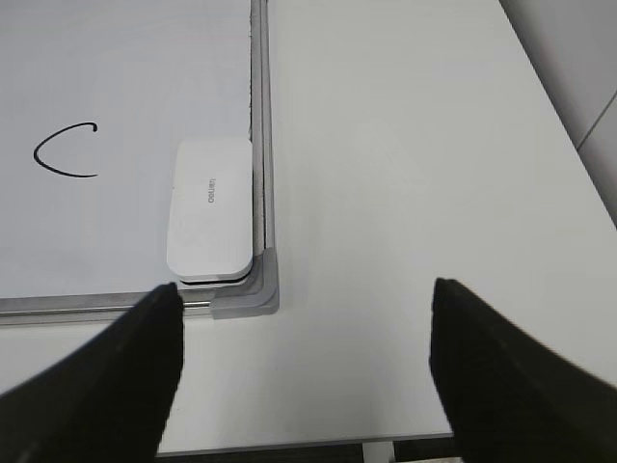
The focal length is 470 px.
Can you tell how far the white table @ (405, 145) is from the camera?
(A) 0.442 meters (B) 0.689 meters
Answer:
A
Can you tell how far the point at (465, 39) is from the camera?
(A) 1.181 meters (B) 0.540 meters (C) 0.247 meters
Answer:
B
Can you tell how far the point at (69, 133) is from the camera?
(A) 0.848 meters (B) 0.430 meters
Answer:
B
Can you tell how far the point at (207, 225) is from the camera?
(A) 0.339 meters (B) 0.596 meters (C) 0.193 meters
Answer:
A
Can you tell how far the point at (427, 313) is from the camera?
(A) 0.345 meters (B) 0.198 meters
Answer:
A
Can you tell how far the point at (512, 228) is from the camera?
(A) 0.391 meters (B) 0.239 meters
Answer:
A
